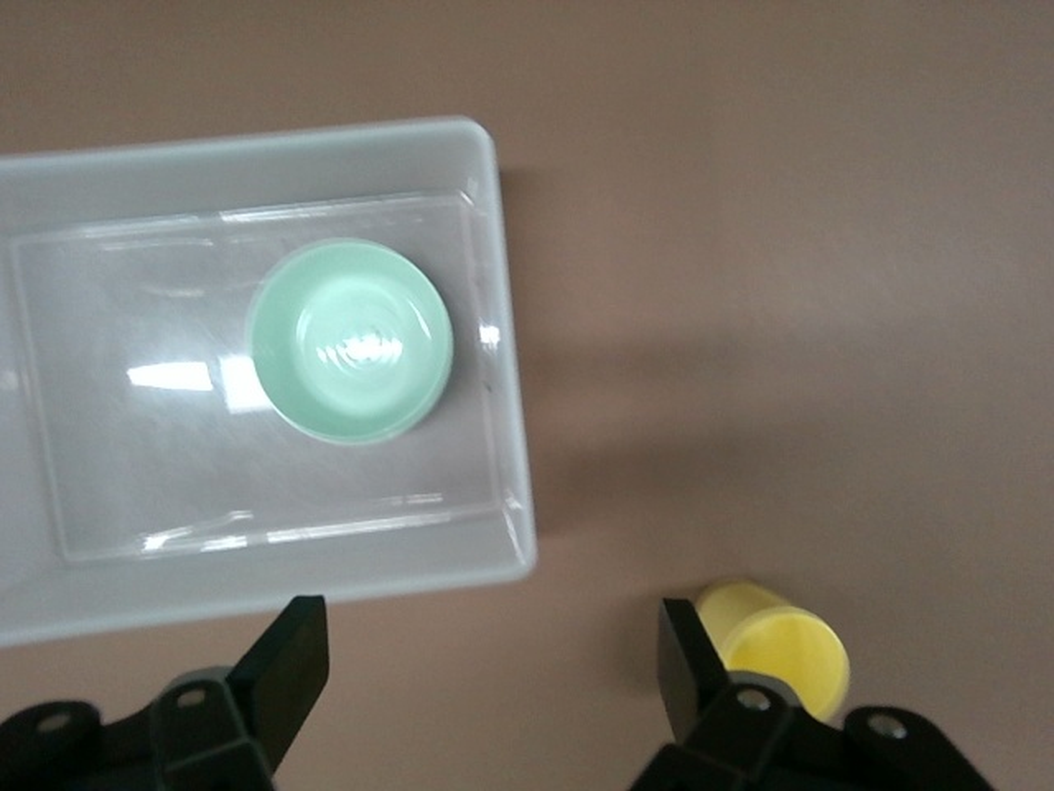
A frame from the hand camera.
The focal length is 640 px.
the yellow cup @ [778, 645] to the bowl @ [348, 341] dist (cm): 34.2
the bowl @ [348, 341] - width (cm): 12.6
